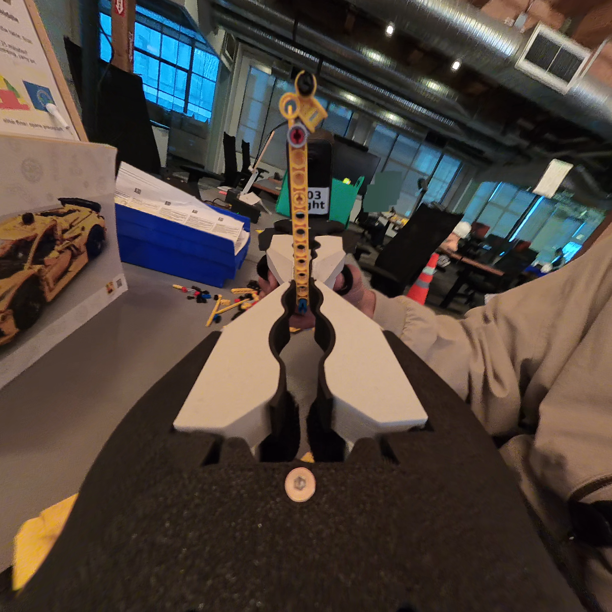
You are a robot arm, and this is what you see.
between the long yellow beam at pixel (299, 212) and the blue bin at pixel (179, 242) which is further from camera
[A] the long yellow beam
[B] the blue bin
B
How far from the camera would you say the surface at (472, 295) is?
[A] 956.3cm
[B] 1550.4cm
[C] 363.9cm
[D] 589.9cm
C
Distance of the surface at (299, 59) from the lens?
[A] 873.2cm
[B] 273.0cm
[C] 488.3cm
C
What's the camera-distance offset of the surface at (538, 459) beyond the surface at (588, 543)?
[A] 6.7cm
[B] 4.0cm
A
